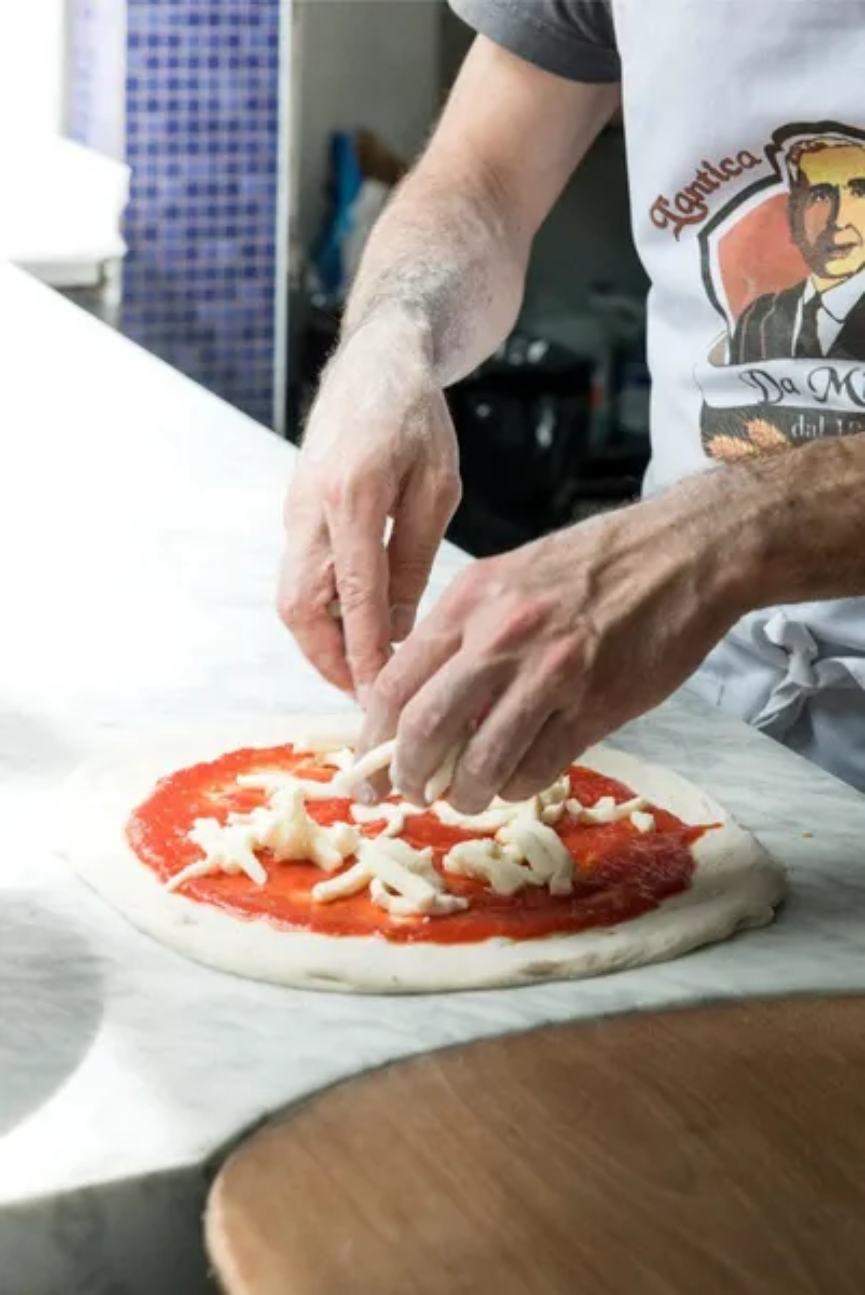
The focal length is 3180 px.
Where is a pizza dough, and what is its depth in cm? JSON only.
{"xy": [391, 963], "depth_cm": 129.1}
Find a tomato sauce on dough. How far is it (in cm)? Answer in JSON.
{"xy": [525, 914], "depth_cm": 133.6}
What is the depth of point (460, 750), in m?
1.305
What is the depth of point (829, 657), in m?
1.591
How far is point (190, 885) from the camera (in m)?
1.341
